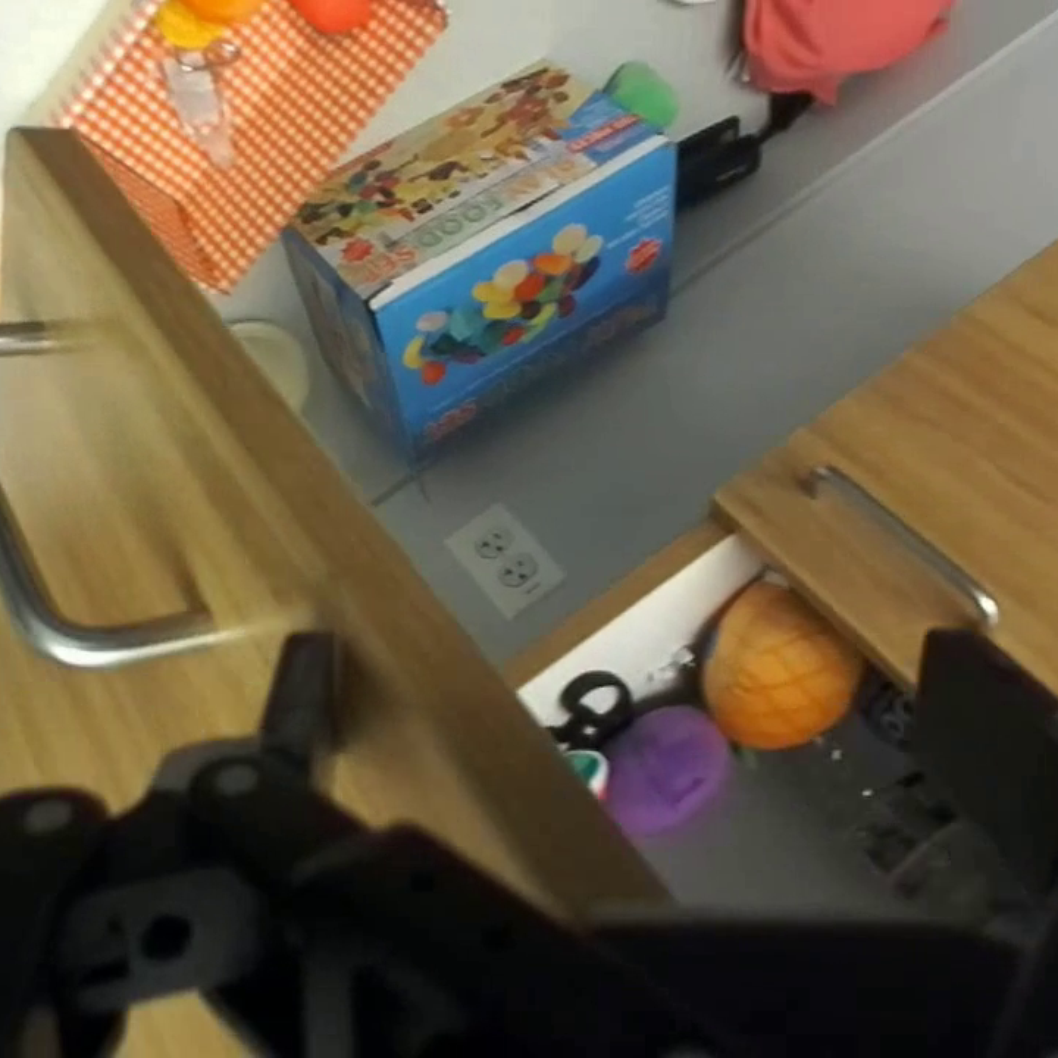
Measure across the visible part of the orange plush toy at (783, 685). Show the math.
Actual size ~ 8.2 cm
Endpoints: (718, 623), (827, 728)
Apparent size = sqrt((827 - 718)**2 + (728 - 623)**2) = 151 px
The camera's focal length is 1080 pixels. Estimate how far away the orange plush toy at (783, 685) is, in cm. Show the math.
Distance = focal length * actual size / apparent size = 1080 * 8.2 / 151 = 58.6 cm
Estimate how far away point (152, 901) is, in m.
0.11
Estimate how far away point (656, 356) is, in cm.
107.7
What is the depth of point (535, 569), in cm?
99.0
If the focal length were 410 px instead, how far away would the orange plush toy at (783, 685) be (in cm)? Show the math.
Distance = focal length * actual size / apparent size = 410 * 8.2 / 151 = 22.3 cm
